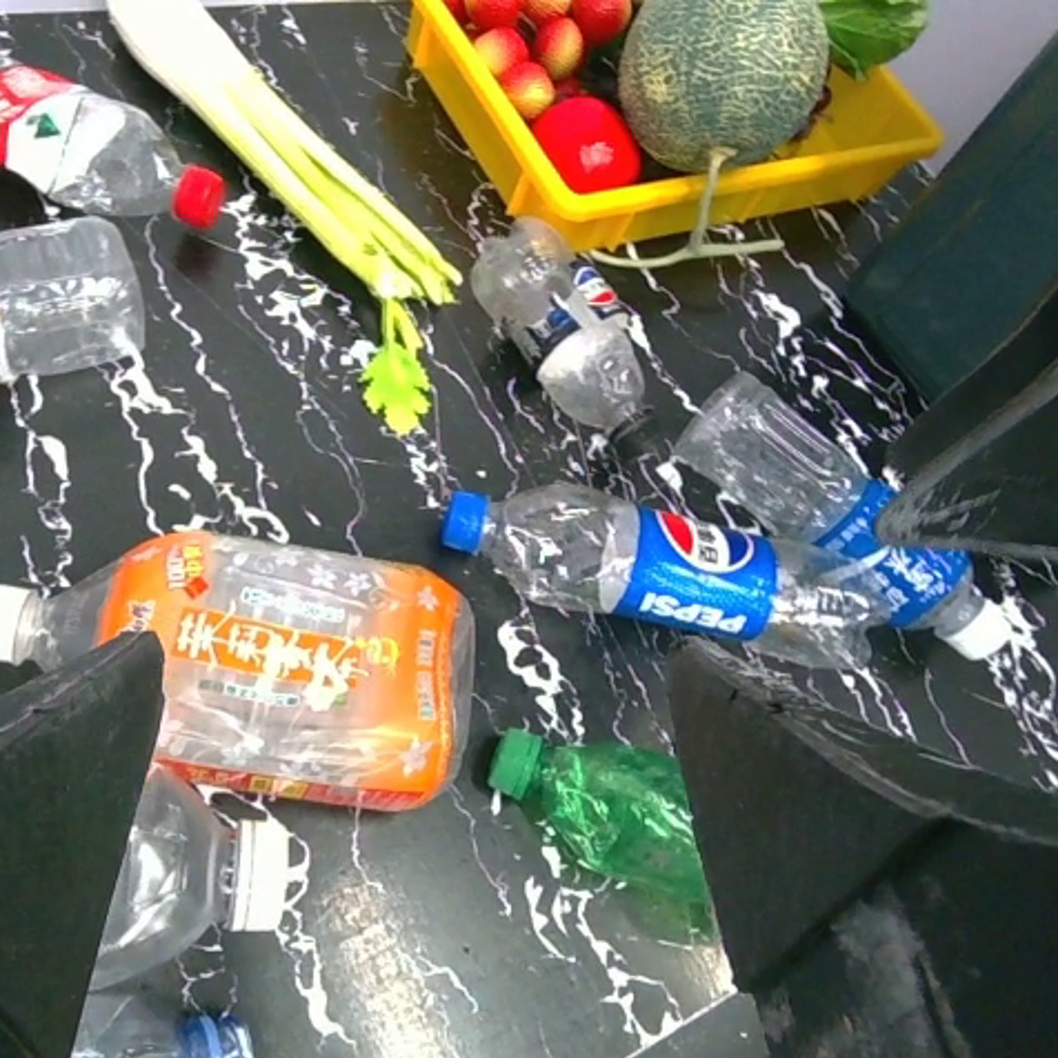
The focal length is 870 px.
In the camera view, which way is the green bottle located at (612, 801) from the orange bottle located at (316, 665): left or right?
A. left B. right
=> B. right
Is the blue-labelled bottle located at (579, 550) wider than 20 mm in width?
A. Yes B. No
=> A. Yes
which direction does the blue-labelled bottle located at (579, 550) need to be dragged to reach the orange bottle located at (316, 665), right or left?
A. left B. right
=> A. left
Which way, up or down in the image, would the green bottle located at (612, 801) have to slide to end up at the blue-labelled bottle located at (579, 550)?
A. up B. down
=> A. up
